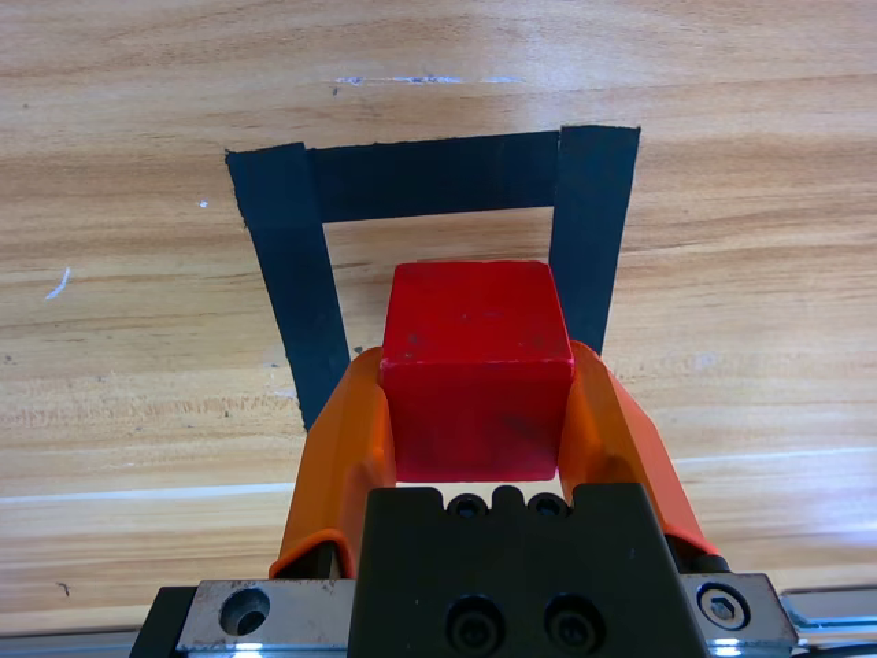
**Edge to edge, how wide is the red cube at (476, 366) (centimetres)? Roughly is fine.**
4 centimeters.

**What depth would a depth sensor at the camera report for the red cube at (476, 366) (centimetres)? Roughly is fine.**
11 centimeters.

